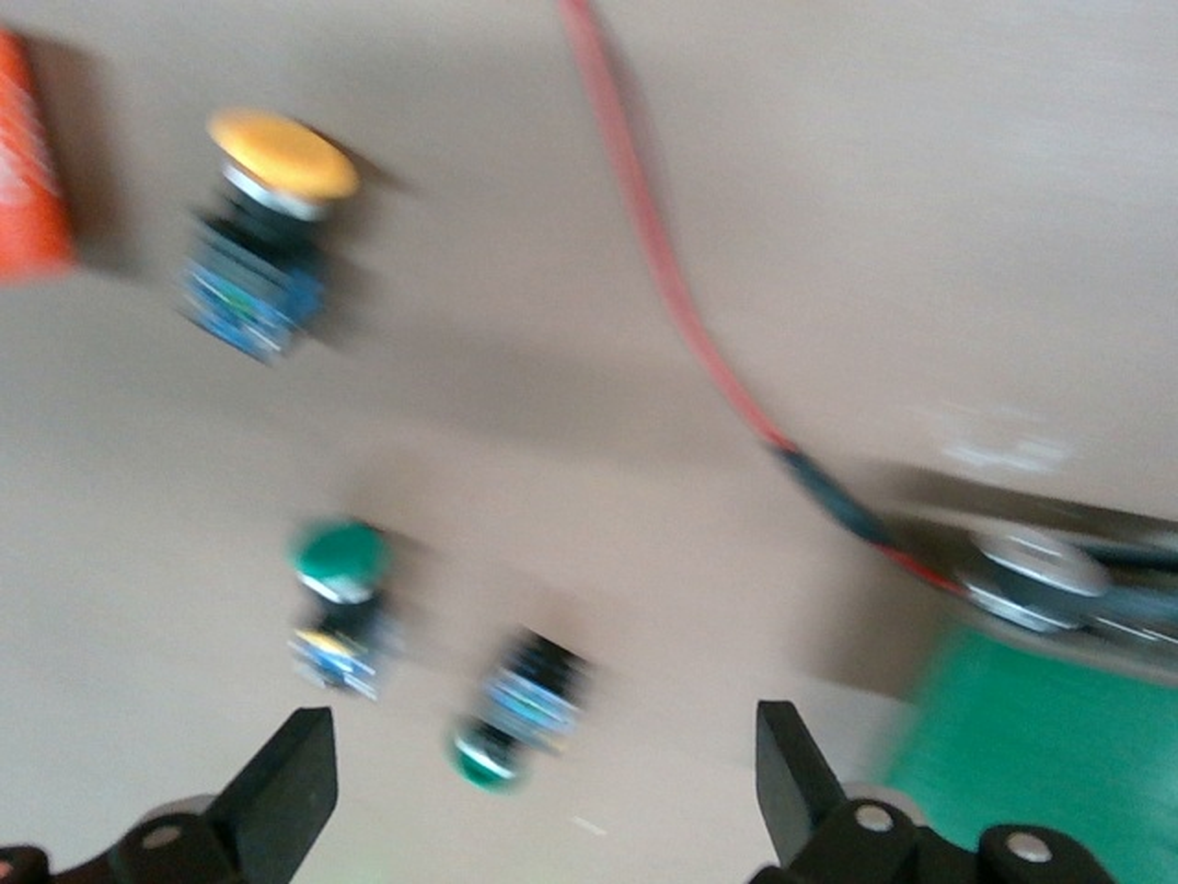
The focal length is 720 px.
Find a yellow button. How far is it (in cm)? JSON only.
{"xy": [280, 151], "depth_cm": 23.2}
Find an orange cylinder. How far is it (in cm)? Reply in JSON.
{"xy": [34, 225], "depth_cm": 26.0}
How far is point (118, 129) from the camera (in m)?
0.262
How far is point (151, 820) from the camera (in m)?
0.105
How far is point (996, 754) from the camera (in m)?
0.238
